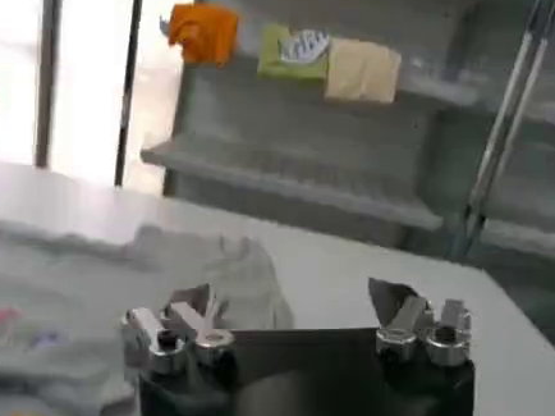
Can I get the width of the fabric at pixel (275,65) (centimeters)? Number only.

12.1

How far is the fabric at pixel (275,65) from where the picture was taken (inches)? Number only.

43.8

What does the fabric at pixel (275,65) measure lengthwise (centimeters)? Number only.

17.8

